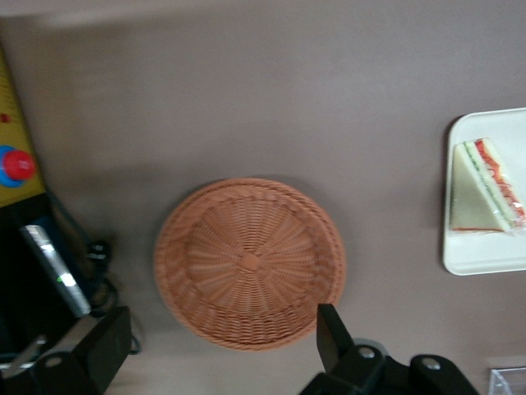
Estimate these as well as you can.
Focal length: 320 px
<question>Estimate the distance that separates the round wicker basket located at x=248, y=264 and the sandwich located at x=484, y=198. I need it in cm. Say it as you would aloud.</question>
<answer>Thirty-six centimetres.</answer>
